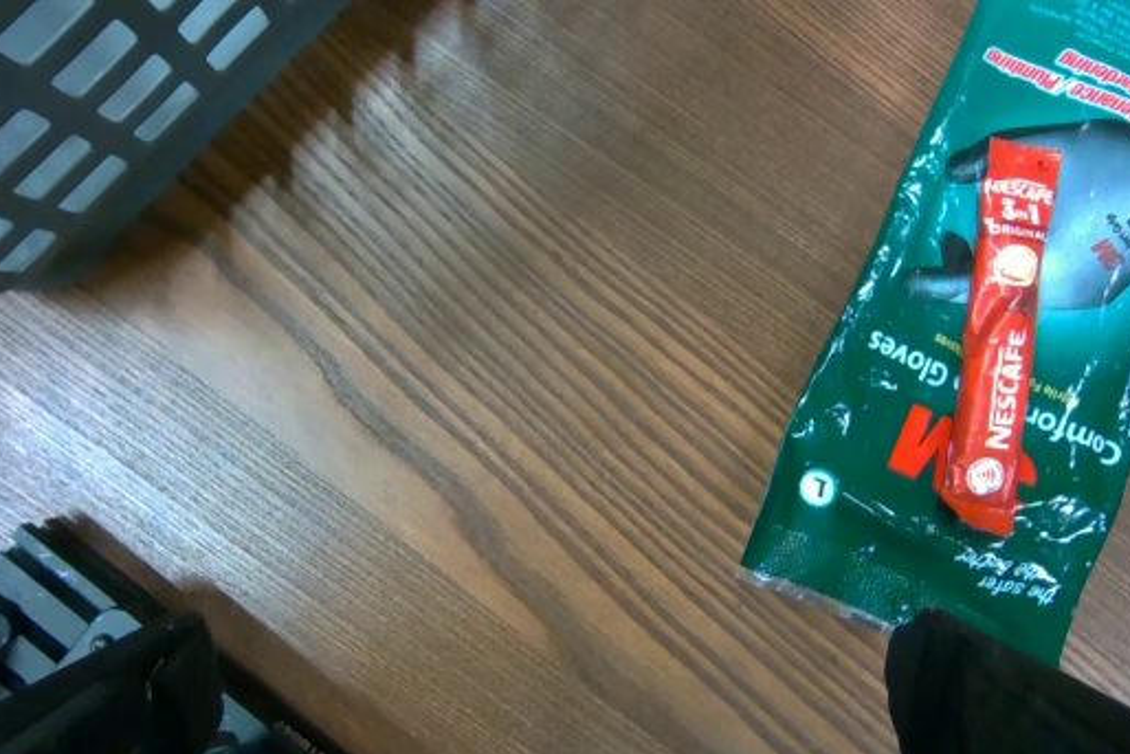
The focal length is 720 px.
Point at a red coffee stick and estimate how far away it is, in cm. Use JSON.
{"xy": [1025, 165], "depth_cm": 28.6}
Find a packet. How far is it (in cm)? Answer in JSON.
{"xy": [1117, 84], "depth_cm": 28.7}
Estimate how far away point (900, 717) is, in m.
0.101
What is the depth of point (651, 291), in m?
0.301
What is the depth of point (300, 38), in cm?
28.1
